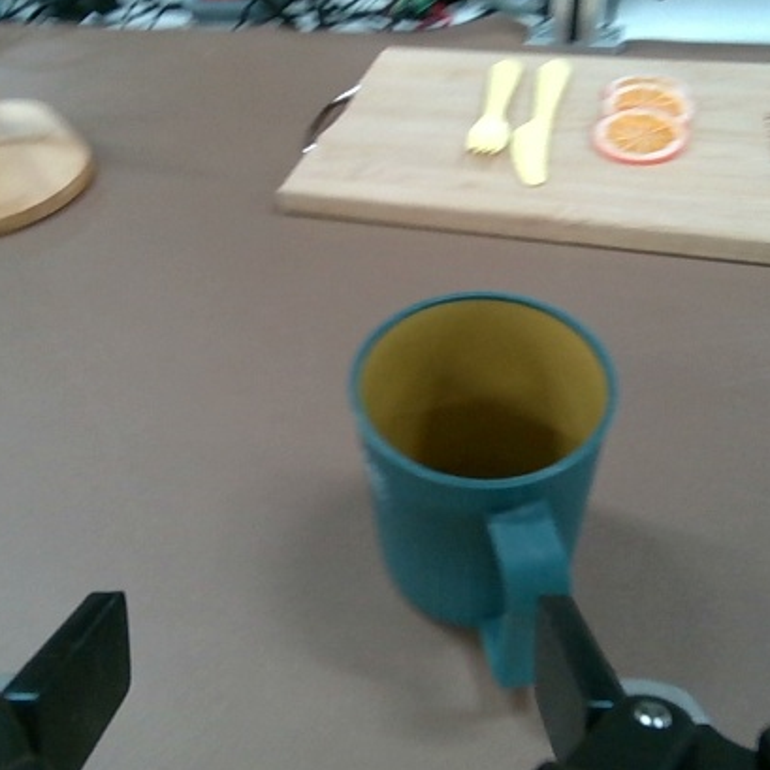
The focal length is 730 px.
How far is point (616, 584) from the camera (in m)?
0.277
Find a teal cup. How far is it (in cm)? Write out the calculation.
Pixel: (481, 392)
Edge pixels: (427, 615), (506, 295)
Size in the image = √((506 - 427)² + (615 - 295)²) = 330 px
Real size ≈ 11.8 cm
Distance from the camera = focal length · real size / size in the image = 730 · 11.8 / 330 = 26.1 cm
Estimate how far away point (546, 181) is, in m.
0.456
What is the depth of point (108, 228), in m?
0.492
